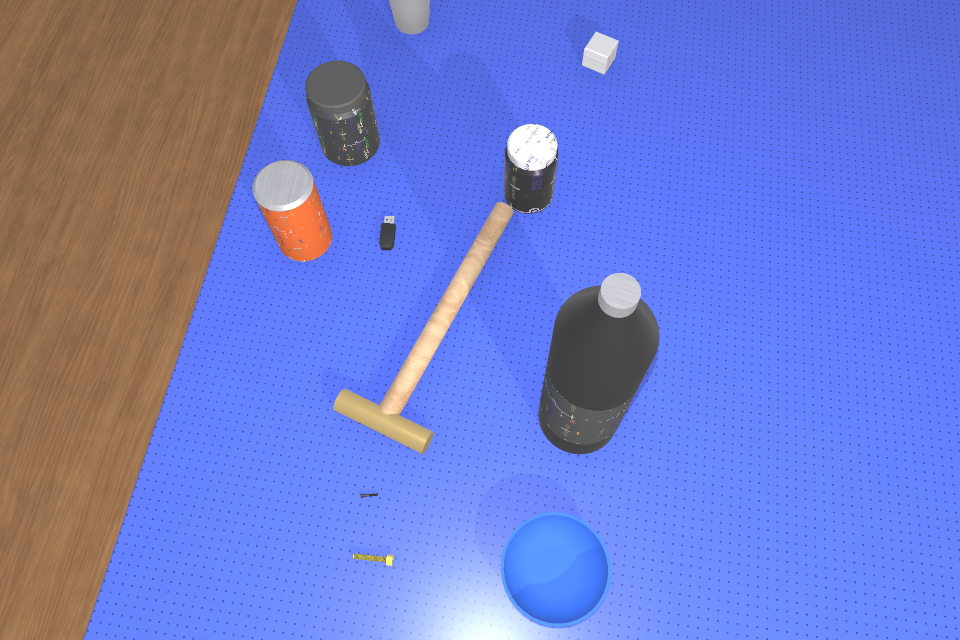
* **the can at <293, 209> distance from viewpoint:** 0.85 metres
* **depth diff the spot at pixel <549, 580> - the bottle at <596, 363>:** 0.17 metres
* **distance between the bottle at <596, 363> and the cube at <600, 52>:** 0.56 metres
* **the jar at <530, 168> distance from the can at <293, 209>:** 0.27 metres
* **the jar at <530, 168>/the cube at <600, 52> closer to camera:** the jar
